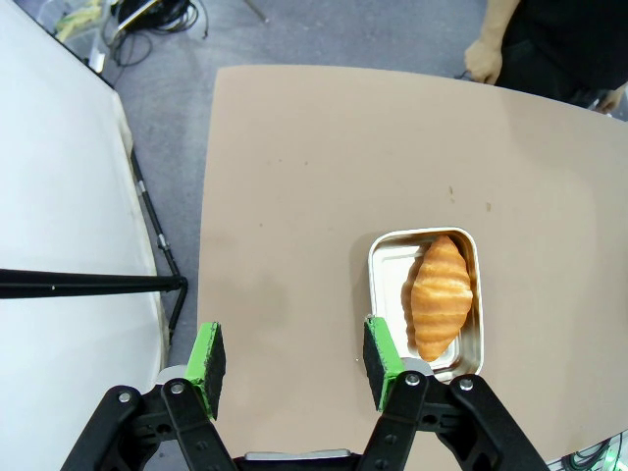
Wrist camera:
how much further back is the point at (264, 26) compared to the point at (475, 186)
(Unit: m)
1.035 m.

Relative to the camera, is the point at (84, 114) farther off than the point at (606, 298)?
Yes.

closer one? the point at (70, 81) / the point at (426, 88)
The point at (426, 88).

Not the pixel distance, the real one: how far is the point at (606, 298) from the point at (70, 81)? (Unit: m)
1.653 m.

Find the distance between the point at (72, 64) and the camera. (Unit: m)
1.069 m.

